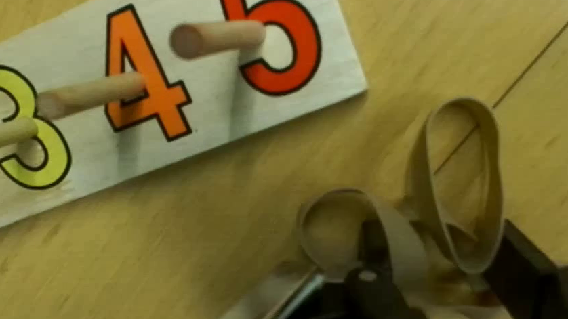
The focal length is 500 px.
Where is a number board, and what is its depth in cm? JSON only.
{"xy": [217, 97], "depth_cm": 15.4}
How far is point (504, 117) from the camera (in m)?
0.157
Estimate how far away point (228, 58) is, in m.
0.150
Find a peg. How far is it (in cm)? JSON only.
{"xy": [200, 40], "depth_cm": 10.8}
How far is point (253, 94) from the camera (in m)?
0.153
